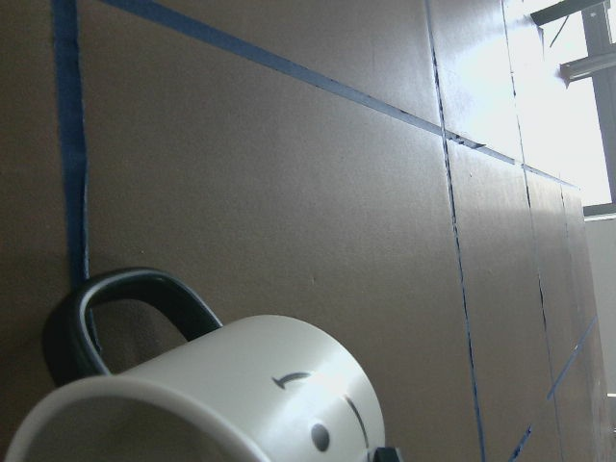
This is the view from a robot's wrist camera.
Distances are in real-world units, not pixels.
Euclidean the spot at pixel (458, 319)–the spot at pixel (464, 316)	1.8 cm.
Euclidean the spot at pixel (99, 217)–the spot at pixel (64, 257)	2.1 cm.
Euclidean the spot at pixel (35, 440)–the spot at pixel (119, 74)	14.5 cm.
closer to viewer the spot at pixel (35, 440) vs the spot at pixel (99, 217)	The spot at pixel (35, 440).
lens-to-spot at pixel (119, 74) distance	19.4 cm.
